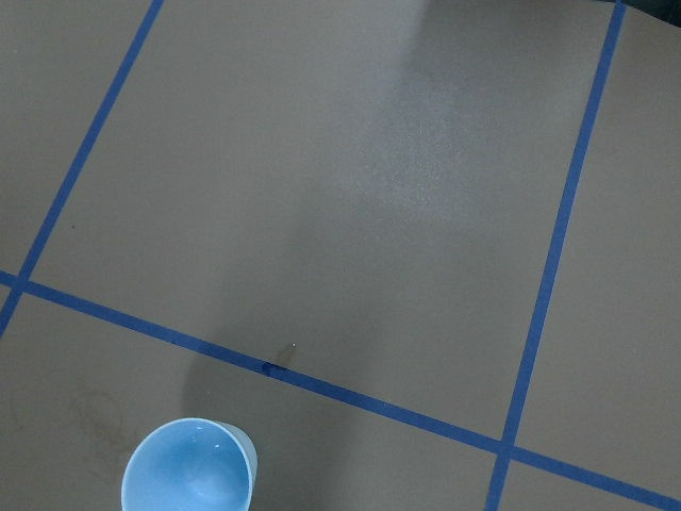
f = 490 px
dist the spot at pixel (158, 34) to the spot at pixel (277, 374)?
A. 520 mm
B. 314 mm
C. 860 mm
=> B
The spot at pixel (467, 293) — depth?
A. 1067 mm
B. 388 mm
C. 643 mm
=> B
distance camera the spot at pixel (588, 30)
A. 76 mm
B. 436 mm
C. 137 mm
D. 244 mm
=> B
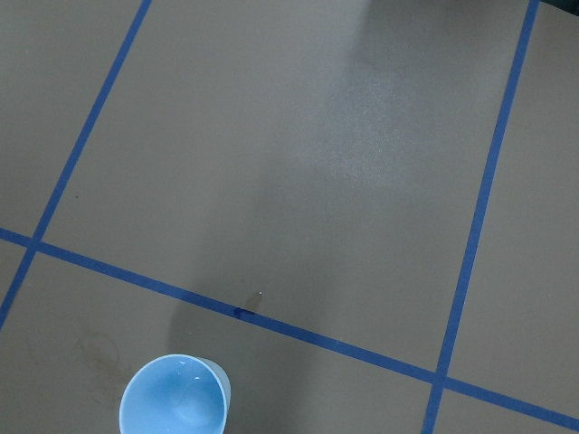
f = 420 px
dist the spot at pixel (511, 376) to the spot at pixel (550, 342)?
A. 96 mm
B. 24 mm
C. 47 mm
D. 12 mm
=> C
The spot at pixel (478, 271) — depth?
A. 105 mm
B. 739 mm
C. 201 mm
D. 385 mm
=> D
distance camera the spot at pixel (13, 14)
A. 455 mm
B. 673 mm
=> A
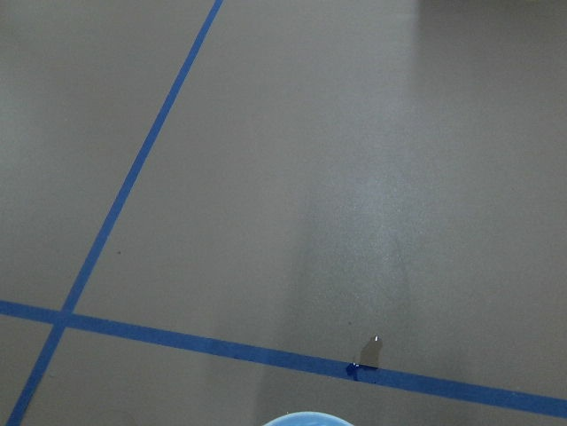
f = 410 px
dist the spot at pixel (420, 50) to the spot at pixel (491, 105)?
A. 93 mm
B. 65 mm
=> A
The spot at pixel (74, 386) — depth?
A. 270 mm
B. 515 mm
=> A
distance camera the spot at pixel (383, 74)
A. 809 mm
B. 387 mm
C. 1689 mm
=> B
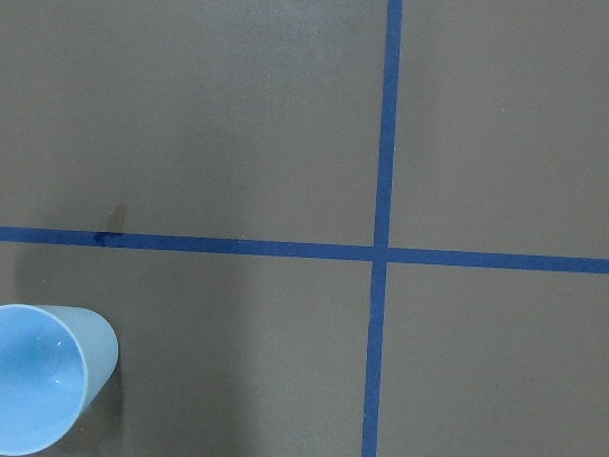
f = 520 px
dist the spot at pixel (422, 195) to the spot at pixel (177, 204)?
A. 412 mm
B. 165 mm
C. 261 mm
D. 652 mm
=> B
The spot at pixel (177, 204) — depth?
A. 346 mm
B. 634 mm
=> A
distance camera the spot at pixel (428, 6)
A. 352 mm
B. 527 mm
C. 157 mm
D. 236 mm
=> A
